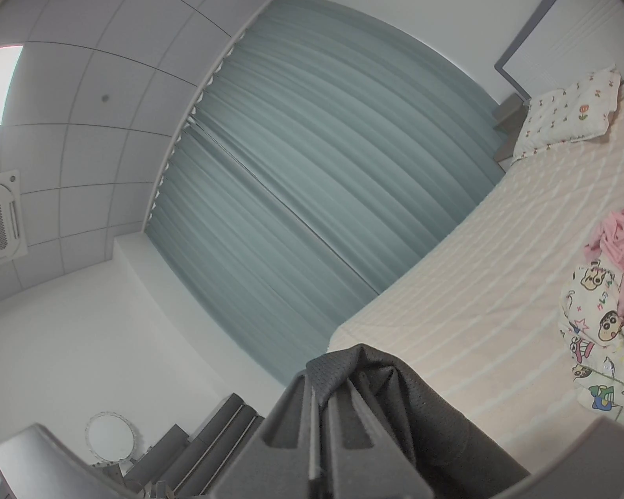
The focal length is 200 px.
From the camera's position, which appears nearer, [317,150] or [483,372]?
[483,372]

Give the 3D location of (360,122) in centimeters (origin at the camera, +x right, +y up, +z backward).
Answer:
(34.4, 91.5, -132.9)

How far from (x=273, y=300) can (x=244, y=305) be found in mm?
377

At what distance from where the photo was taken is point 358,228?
1.49 m

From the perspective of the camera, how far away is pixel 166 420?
1.31 meters

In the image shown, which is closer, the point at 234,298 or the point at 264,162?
the point at 264,162

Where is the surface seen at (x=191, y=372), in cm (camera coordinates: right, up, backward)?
(-135.6, -135.1, -183.2)

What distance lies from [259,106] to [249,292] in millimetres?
1711

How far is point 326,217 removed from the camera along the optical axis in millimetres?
1554

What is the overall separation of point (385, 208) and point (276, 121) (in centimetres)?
111.6

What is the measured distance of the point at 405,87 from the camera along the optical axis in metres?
1.17

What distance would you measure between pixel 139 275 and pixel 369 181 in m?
2.59

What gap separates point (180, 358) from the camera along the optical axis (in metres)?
1.88

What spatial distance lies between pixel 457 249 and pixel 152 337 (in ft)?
9.35

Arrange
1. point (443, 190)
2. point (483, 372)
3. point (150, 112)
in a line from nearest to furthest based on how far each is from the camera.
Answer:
point (483, 372)
point (443, 190)
point (150, 112)

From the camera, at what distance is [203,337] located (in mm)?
1971

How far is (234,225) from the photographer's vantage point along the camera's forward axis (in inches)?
72.64

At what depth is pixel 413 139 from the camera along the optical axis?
1.24 m

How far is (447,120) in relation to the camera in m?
1.14

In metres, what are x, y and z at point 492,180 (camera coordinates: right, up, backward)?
(1.268, 0.514, -1.112)

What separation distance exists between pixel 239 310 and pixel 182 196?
141.5 cm

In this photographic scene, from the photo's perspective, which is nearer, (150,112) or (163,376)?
(150,112)

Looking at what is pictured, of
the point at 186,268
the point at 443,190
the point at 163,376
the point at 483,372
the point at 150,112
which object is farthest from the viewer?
the point at 186,268
